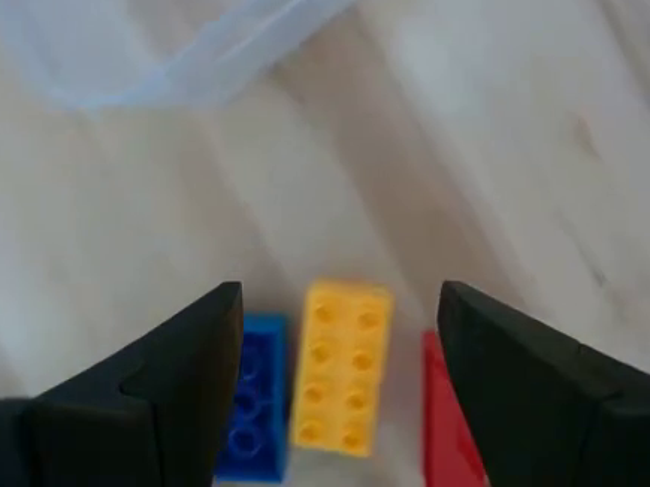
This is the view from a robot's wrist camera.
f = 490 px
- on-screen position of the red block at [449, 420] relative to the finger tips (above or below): below
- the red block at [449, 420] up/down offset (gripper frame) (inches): down: 3.3
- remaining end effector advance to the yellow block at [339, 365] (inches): 2.3
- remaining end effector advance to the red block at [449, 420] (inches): 2.1
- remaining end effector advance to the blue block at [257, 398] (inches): 2.1
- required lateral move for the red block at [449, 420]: right
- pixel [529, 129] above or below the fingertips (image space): above
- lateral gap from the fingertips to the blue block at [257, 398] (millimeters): left: 26
